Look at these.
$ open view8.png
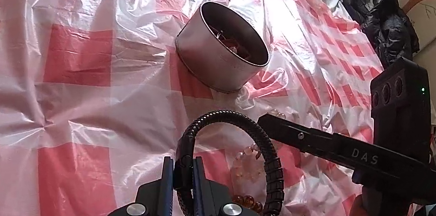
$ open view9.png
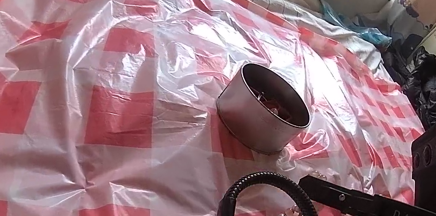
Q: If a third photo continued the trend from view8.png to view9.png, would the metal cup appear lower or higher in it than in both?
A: lower
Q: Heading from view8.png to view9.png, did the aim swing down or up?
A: up
